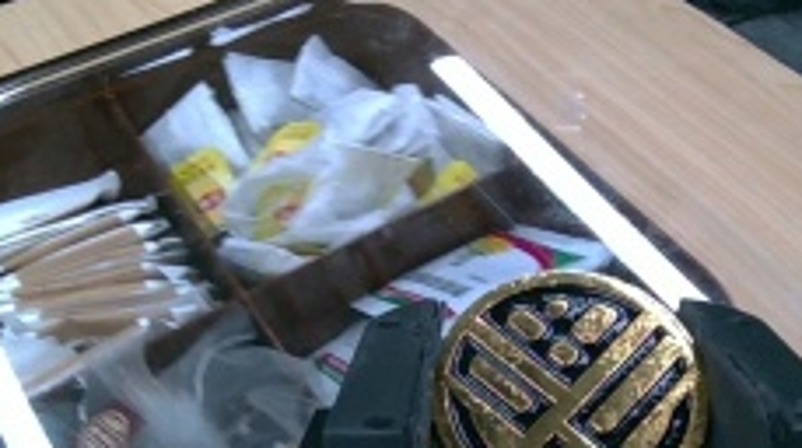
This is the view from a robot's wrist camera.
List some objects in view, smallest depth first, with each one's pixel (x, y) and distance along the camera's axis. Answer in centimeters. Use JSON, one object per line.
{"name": "white paper packet", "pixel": [260, 260], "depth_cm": 26.8}
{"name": "white paper packet", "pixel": [316, 197], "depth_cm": 29.0}
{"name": "white paper packet", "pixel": [397, 120], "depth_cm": 31.1}
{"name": "white paper packet", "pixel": [197, 120], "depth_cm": 31.5}
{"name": "white paper packet", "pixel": [464, 138], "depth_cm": 31.5}
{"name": "white paper packet", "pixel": [260, 85], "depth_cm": 32.7}
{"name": "white paper packet", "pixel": [323, 75], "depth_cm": 33.9}

